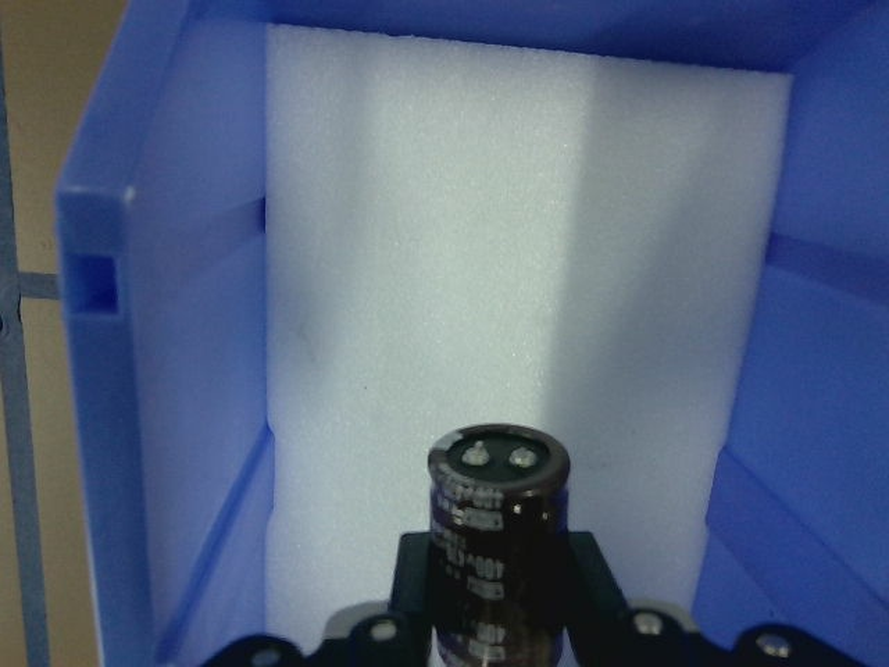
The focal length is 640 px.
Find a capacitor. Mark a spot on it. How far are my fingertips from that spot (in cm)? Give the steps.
Where the fingertips would meet: pixel (495, 571), depth ≈ 16.0 cm
Capacitor: pixel (497, 473), depth ≈ 13.3 cm
Ahead = object depth - fingertip depth = 13.3 - 16.0 = -2.7 cm
Right of the fingertips ≈ -0.1 cm
Down from the fingertips ≈ -3.0 cm
Straight-line distance = √(ahead² + right² + down²) = √((-2.7)² + (-0.1)² + (-3.0)²) = 4.0 cm
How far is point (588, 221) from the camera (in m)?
0.23
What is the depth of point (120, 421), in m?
0.12
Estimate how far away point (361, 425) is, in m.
0.24
